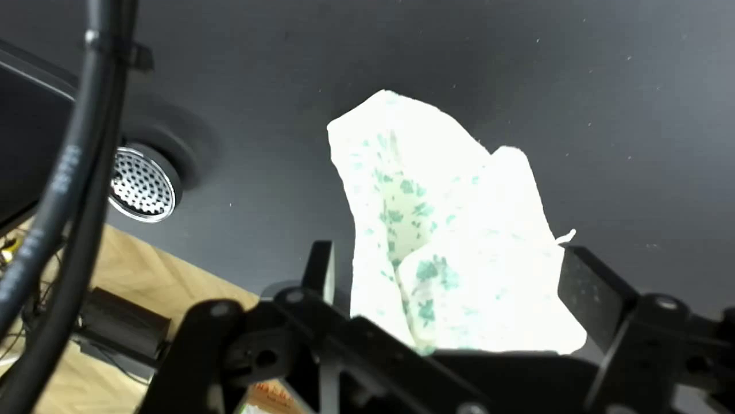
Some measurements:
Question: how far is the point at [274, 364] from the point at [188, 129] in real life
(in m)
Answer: 0.382 m

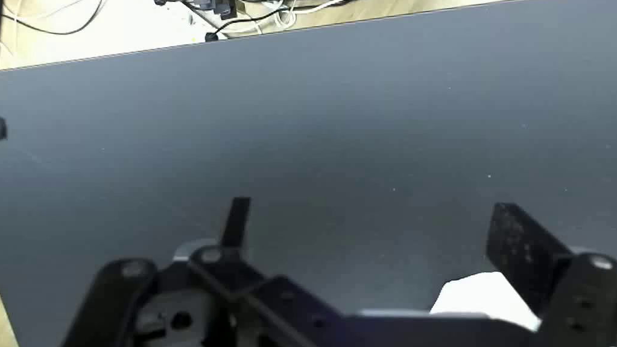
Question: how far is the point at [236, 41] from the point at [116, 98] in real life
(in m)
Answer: 0.168 m

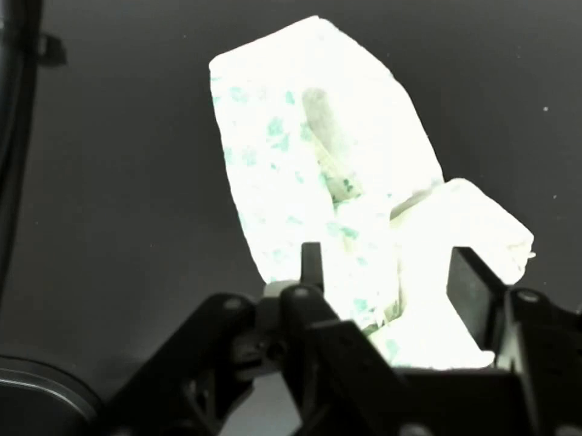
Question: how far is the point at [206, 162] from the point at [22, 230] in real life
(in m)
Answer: 0.155 m

